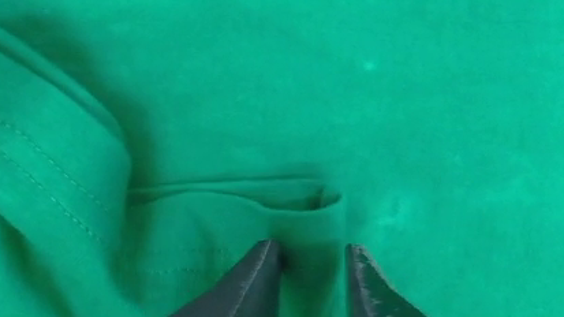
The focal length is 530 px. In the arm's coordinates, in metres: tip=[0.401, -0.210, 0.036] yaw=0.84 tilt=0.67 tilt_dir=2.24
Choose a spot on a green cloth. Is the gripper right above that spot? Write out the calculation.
Green cloth: pixel (510, 38)
Spot straight below the gripper: (305, 233)
Offset right in the image: about 0.065 m
Offset up in the image: about 0.061 m
Image right, in the arm's axes = (cos(yaw), sin(yaw)) = (cos(0.84), sin(0.84)) = (0.667, 0.745)
Image up, in the arm's axes = (-sin(yaw), cos(yaw)) = (-0.745, 0.667)
Move = offset right * image right + offset up * image up = 0.065 * (0.667, 0.745) + 0.061 * (-0.745, 0.667) = (-0.002, 0.089) m
Goal = tip + move = (0.401, -0.210) + (-0.002, 0.089) = (0.399, -0.121) m
Length of the move = sqrt((-0.002)^2 + 0.089^2) = 0.089 m
Lined up (within 0.02 m)? 0.089 >= 0.02, so no
